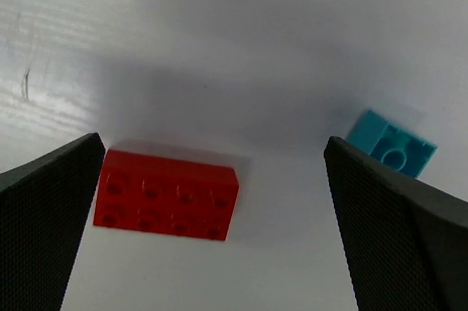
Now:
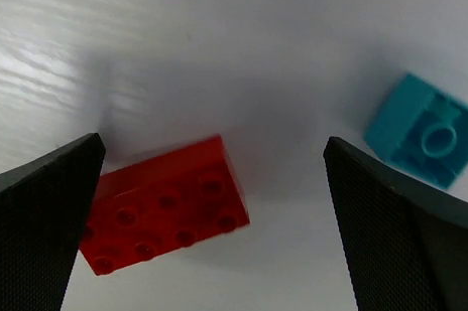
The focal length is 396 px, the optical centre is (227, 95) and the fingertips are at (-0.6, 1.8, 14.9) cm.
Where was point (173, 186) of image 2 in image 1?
[186, 187]
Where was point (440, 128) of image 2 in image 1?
[393, 151]
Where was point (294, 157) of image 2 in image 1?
[283, 173]
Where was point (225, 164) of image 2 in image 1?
[235, 189]
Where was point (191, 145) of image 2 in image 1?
[205, 164]
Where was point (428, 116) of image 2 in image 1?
[384, 143]
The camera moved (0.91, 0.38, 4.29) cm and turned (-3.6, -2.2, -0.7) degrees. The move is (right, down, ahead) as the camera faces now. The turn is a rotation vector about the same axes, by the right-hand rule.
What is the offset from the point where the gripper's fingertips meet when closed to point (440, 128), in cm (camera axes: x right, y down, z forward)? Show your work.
Same point in image 1: (393, 151)
Lens distortion: small
Without the rotation = (393, 151) rotated by (3.6, 2.2, 0.7) degrees = (409, 129)
Shift in x = 409 - 440 = -31 px
Pixels from centre = 409 - 227 = 182 px
Depth = (focal length * move right - pixels from centre * move ahead) / shift = (396 * 0.91 - 182 * 4.29) / (-31) = (360.36 - 780.78) / (-31) = -420.42 / (-31) = 13.6 cm
Right of the camera = (x - centre x) * depth / focal length = (440 - 227) * 13.6 / 396 = 7.3 cm
Down from the camera = (y - centre y) * depth / focal length = (128 - 95) * 13.6 / 396 = 1.1 cm
From the fingertips = (right, down, depth) - fingertips = (7.3, 1.1, 13.6) - (-0.6, 1.8, 14.9) = (7.9, -0.7, -1.3) cm
Between the fingers? no
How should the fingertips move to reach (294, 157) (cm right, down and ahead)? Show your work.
Same point in image 1: (283, 173)
Lens distortion: small
Without the rotation = (283, 173) rotated by (3.6, 2.2, 0.7) degrees = (297, 149)
Shift in y = 149 - 157 = -8 px, too small to triangulate
Estimated depth ~ 15.6 cm
Right of the camera = (x - centre x) * depth / focal length = (294 - 227) * 15.6 / 396 = 2.6 cm
Down from the camera = (y - centre y) * depth / focal length = (157 - 95) * 15.6 / 396 = 2.4 cm
From the fingertips = (right, down, depth) - fingertips = (2.6, 2.4, 15.6) - (-0.6, 1.8, 14.9) = (3.2, 0.6, 0.7) cm
Between the fingers? maybe
